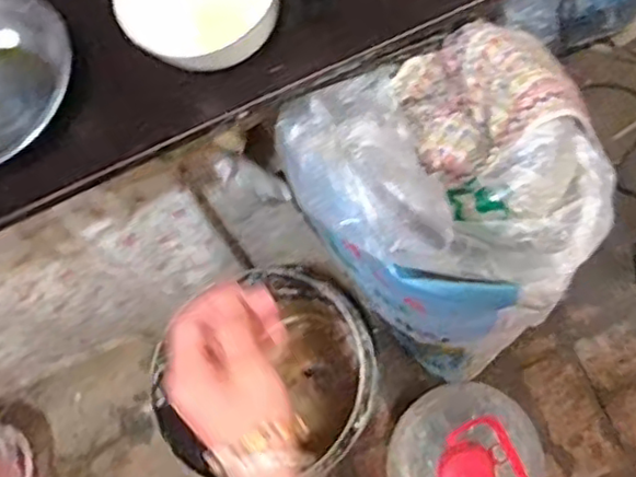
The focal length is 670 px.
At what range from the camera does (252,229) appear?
4.130 feet

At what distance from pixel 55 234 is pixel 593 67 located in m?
1.05

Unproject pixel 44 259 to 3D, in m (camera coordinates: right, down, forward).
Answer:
(-0.356, 0.025, 0.989)

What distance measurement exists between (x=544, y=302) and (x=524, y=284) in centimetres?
2.7

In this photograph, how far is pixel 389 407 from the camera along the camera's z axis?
4.192 feet

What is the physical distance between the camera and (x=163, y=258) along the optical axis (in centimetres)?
100.5

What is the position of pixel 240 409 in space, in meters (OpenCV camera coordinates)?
(-0.041, 0.098, 0.411)

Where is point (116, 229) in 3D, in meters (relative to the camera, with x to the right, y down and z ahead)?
(-0.243, -0.015, 0.904)

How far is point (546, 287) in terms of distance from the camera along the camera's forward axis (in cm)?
61.8

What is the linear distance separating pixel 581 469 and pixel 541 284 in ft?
2.40

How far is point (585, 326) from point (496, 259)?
691 millimetres

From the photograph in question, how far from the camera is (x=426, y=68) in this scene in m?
0.69

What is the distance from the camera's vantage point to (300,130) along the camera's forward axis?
705 mm

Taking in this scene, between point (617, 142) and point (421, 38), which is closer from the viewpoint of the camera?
point (421, 38)

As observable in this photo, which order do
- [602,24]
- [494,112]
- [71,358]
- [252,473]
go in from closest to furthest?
[252,473], [494,112], [602,24], [71,358]

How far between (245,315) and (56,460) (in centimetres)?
104.0

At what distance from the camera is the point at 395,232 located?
64.3 centimetres

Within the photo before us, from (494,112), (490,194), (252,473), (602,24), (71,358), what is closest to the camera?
(252,473)

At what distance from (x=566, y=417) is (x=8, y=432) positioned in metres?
0.94

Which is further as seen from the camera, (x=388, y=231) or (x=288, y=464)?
(x=388, y=231)

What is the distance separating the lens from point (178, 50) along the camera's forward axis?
2.289 ft

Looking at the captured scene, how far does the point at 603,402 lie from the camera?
119.8 centimetres

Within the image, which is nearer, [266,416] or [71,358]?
[266,416]
